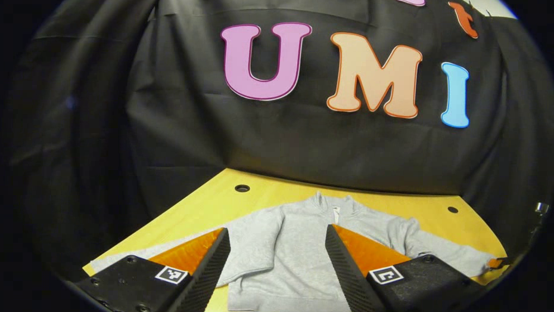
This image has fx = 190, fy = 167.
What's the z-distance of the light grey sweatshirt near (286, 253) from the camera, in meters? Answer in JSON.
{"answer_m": 0.371}
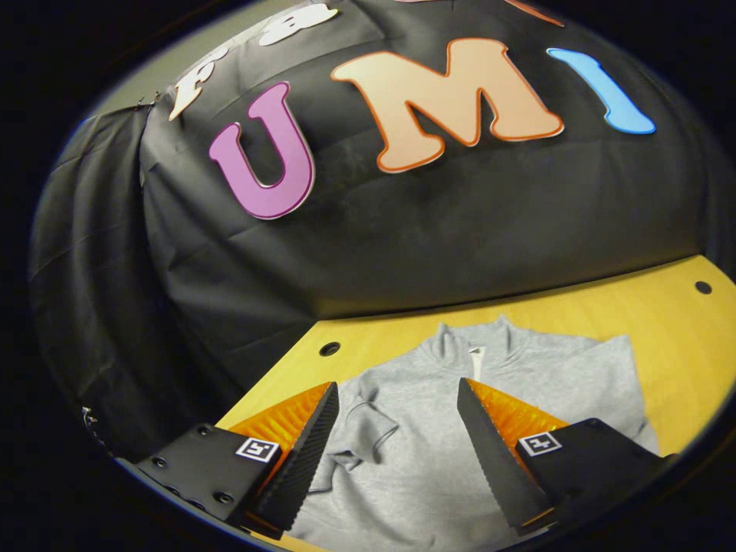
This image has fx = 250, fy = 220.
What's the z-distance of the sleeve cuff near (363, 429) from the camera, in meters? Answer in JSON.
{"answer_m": 0.262}
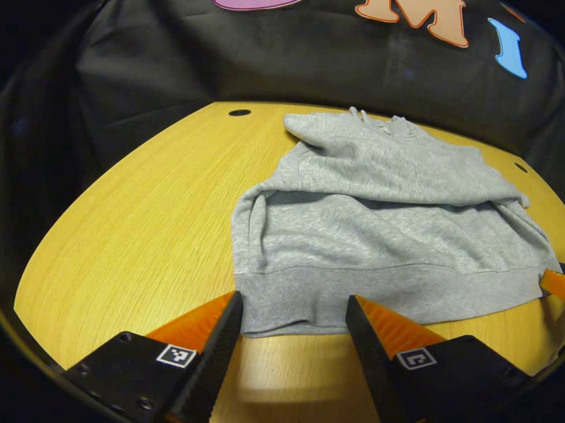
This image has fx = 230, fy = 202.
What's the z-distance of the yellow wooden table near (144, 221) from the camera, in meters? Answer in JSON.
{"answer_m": 0.199}
